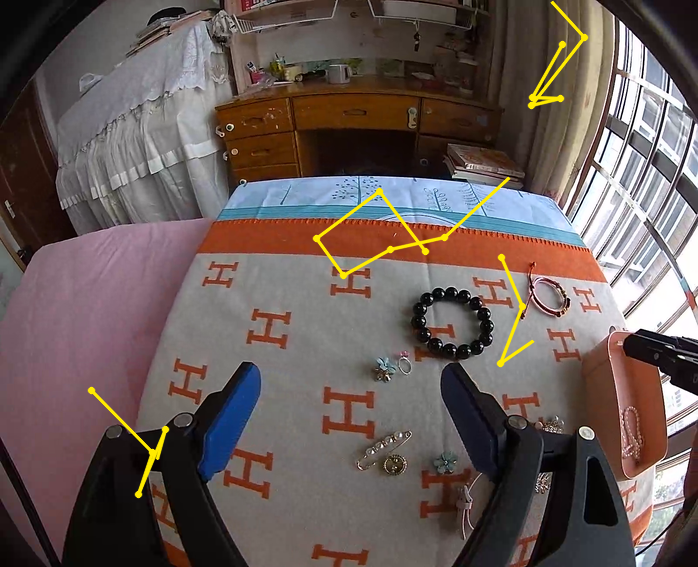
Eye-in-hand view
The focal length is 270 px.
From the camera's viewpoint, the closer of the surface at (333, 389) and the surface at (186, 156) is the surface at (333, 389).
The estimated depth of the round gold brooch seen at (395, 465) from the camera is nineteen centimetres.
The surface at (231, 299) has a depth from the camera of thirty centimetres.
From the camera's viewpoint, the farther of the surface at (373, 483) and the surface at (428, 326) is the surface at (428, 326).
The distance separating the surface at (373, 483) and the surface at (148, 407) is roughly twenty-five centimetres.
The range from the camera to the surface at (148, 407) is twenty-two centimetres.
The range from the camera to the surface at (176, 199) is one hundred nine centimetres.
